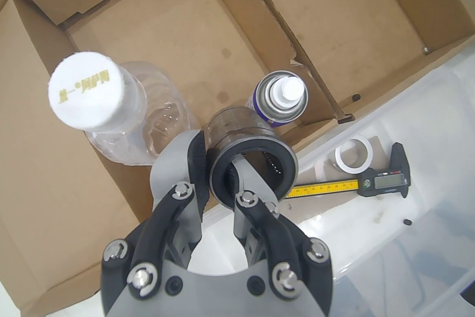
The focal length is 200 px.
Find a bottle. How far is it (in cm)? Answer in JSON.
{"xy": [128, 109], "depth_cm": 7.8}
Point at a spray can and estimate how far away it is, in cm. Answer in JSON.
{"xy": [279, 98], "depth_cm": 15.2}
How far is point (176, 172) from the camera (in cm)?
10.6
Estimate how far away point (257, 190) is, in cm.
10.1
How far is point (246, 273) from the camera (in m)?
0.06
